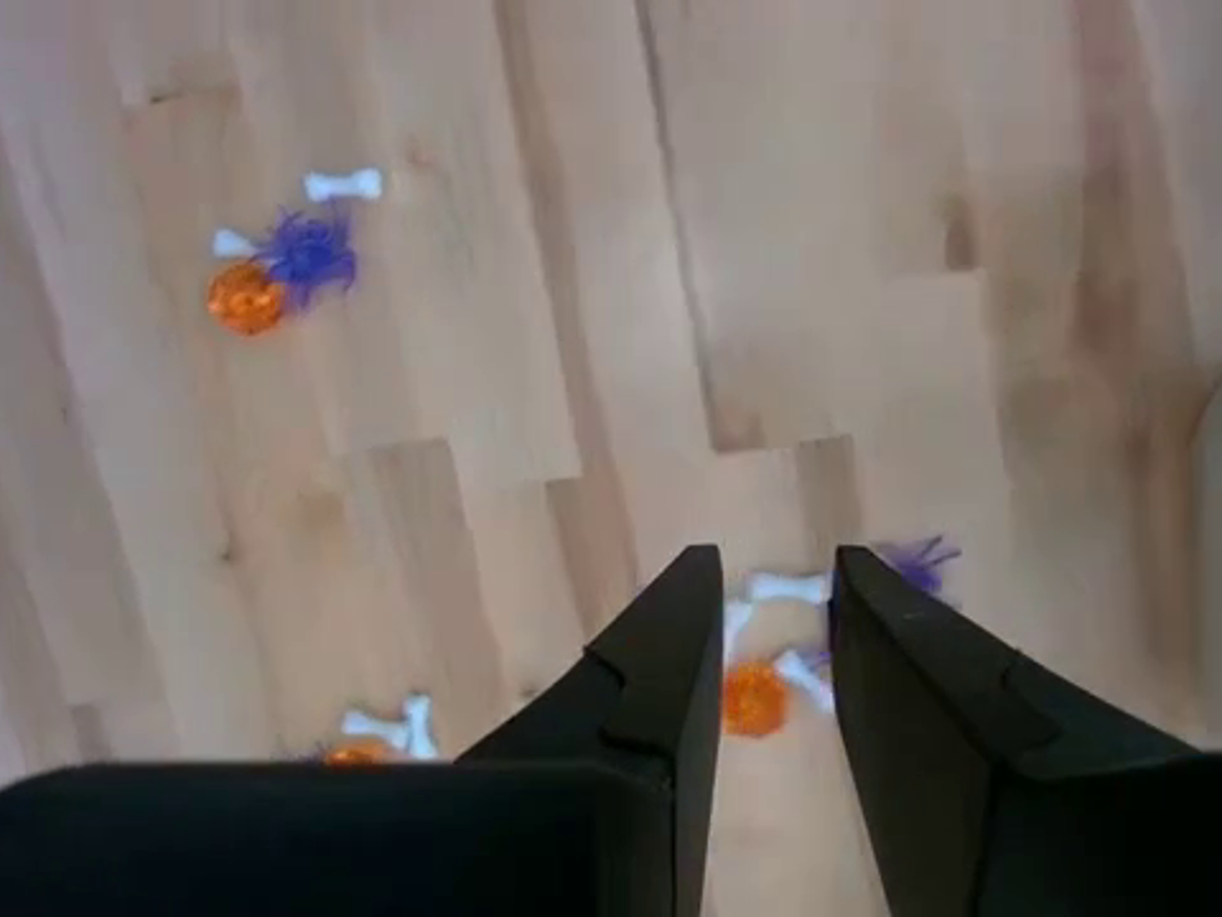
To drag the orange pumpkin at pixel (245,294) toward the middle of the image, which side of it do you hold, left or right?

right

Which vertical rule-of-thirds line is the purple spider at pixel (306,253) nearer to: left or right?

left

If only the left half of the picture were kept, would the white bone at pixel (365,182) be cropped out?

no

